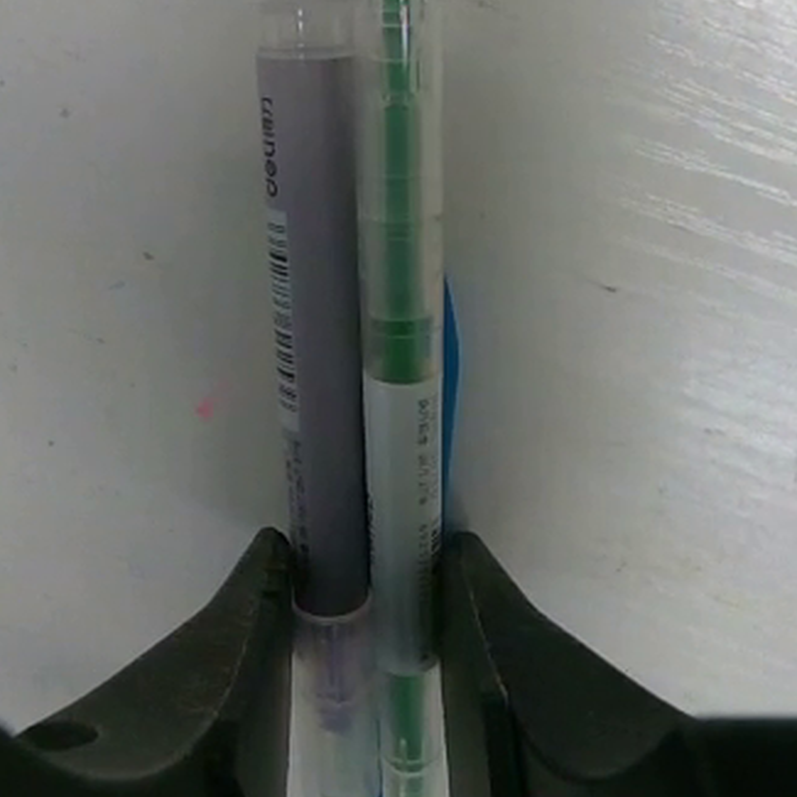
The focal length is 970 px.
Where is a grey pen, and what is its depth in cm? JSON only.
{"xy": [307, 30], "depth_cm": 11.2}
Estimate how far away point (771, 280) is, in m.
0.120
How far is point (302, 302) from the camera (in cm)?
12.1
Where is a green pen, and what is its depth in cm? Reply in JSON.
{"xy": [400, 42], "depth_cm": 10.9}
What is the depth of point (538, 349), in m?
0.130
